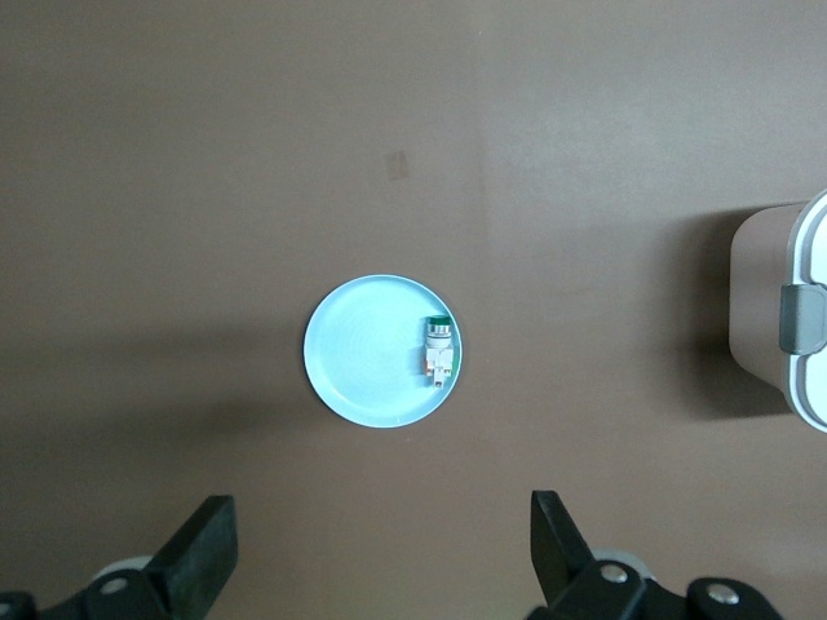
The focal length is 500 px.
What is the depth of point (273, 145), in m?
0.56
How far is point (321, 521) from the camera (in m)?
0.64
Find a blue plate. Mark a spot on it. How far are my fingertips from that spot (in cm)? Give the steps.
Where the fingertips would meet: pixel (386, 505), depth ≈ 16.4 cm
Blue plate: pixel (366, 330), depth ≈ 59.5 cm
Forward = object depth − fingertip depth = 59.5 − 16.4 = 43.1 cm
Right of the fingertips ≈ -5.1 cm
Down from the fingertips ≈ -4.5 cm
Distance = √(forward² + right² + down²) = √(43.1² + (-5.1)² + (-4.5)²) = 43.6 cm
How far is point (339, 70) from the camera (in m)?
0.55
